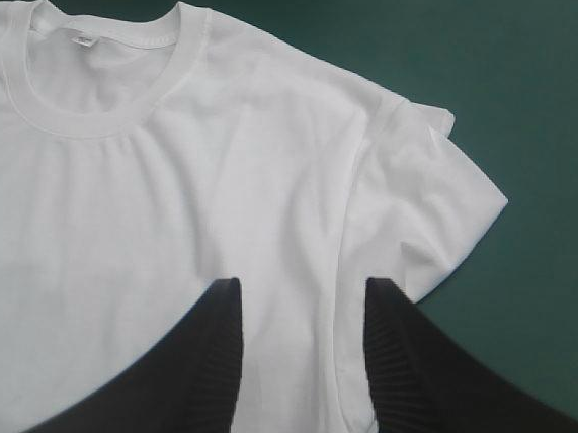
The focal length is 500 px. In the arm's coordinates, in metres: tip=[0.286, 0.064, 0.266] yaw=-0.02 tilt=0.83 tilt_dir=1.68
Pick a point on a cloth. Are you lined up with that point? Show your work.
Cloth: at (173, 195)
Where the gripper would land, going straight down: (337, 380)
Error right in the picture ≈ -0.110 m
Error up in the picture ≈ 0.119 m
Picture right, in the arm's axes = (cos(yaw), sin(yaw)) = (cos(-0.02), sin(-0.02)) = (1.000, -0.020)
Picture up, in the arm's axes = (-sin(yaw), cos(yaw)) = (0.020, 1.000)
Move = error right * picture right + error up * picture up = -0.110 * (1.000, -0.020) + 0.119 * (0.020, 1.000) = (-0.108, 0.121) m
New position = tip + move = (0.286, 0.064) + (-0.108, 0.121) = (0.178, 0.185) m
Distance to move = sqrt((-0.108)^2 + 0.121^2) = 0.162 m
Lined up (within 0.02 m)? 0.162 >= 0.02, so no
